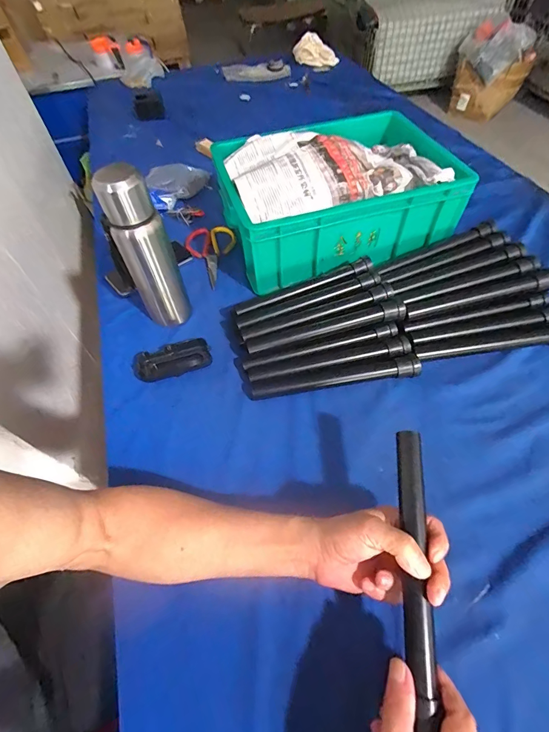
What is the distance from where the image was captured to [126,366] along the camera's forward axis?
53.7 centimetres

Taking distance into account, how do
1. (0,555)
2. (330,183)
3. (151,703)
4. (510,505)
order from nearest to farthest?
1. (0,555)
2. (151,703)
3. (510,505)
4. (330,183)

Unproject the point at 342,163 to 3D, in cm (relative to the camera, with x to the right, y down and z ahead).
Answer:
(11.6, -34.6, 59.1)

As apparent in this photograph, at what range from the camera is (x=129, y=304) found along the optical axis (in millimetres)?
622

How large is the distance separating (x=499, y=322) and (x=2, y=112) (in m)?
1.305

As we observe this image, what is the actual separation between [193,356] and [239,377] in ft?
0.288

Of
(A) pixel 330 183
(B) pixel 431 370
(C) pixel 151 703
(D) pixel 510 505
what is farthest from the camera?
(A) pixel 330 183

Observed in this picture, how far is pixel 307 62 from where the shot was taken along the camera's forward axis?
1282mm

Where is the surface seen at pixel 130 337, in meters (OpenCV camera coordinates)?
(-0.239, -0.048, 0.573)

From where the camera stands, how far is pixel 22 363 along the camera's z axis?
0.816 m

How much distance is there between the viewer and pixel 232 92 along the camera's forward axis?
1118 millimetres

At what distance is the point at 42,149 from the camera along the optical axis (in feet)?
3.579

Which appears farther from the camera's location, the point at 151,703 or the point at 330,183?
the point at 330,183

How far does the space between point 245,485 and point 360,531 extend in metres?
0.170

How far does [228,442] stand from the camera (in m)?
0.478

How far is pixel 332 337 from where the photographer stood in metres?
0.530

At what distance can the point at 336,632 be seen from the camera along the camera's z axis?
1.172ft

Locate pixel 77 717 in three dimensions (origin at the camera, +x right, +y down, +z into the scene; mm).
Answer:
(-243, 435, 427)

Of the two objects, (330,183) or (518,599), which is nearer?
(518,599)

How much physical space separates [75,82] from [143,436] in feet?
4.705

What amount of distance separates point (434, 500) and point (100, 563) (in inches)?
14.72

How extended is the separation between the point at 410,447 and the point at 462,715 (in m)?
0.202

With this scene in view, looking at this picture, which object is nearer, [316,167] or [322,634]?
[322,634]
